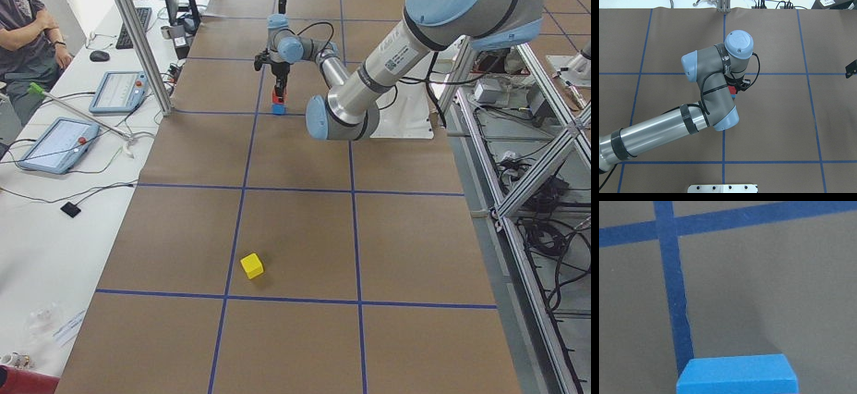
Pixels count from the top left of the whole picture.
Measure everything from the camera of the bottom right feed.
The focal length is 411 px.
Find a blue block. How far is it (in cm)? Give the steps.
Position in the image: (737, 376)
Opposite edges: (678, 379), (795, 373)
Apparent size = √((795 − 678)² + (379 − 373)²) = 117 px
Real size ≈ 5.0 cm
Distance from the camera = focal length × real size ÷ apparent size = 411 × 5.0 ÷ 117 = 17.6 cm
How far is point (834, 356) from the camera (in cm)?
21.6
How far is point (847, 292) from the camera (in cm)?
21.4
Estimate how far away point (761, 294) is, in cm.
21.7
